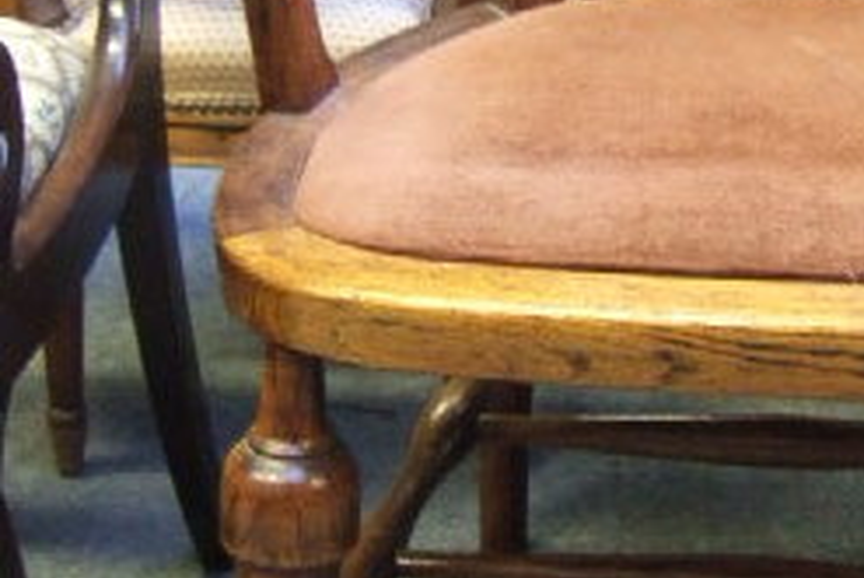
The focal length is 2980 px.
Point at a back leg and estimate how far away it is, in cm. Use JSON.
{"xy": [169, 348], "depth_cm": 170.7}
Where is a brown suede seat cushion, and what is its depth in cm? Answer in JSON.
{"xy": [746, 145], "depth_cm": 132.8}
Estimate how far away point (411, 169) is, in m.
1.318
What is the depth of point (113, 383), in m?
2.020
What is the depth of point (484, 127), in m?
1.344
